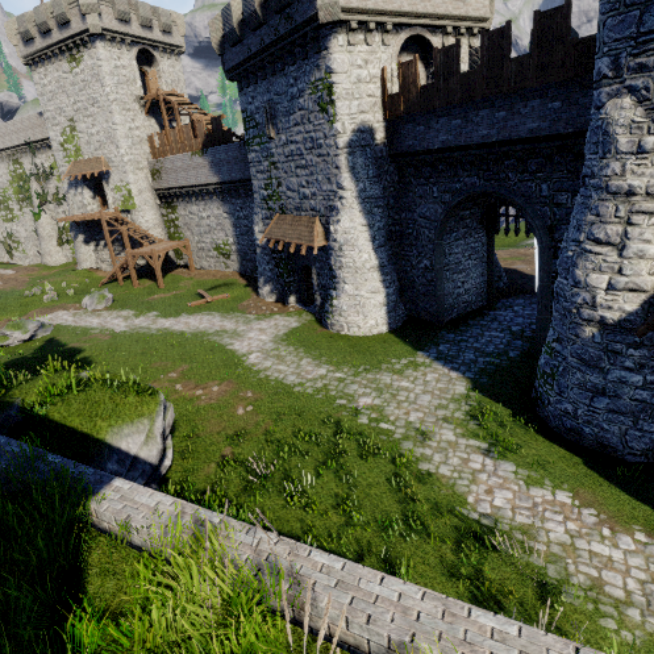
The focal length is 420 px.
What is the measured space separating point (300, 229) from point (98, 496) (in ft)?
61.3

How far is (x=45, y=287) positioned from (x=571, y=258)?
39.3 meters

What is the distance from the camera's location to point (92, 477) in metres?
5.76

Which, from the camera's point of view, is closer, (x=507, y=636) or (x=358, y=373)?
(x=507, y=636)

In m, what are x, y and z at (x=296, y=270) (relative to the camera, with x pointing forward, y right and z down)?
(26.12, -1.97, -3.61)

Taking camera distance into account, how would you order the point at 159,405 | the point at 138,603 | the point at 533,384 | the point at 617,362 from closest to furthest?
the point at 138,603 → the point at 159,405 → the point at 617,362 → the point at 533,384

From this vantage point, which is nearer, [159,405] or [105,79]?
[159,405]

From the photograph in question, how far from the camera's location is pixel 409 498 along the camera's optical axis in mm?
11593

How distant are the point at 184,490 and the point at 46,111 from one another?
40.8 m

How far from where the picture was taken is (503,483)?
11829 millimetres

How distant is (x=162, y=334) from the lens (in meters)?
24.2

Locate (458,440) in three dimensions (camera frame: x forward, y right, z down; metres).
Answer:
(13.55, 3.94, 3.38)

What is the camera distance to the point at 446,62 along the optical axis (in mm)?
16020

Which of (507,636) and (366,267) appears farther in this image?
(366,267)

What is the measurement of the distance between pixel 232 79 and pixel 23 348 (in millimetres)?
20614

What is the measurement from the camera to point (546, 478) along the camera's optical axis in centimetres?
1189

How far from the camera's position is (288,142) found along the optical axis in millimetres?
21678

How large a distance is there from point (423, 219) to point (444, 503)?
13.4 m

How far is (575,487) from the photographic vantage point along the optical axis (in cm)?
1152

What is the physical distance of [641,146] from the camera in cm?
1018

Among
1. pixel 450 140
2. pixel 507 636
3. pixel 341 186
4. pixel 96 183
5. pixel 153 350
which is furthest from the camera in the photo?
pixel 96 183

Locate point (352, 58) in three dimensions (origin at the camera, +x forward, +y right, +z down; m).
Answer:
(17.61, 1.06, -11.73)

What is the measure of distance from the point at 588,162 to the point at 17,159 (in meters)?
56.1
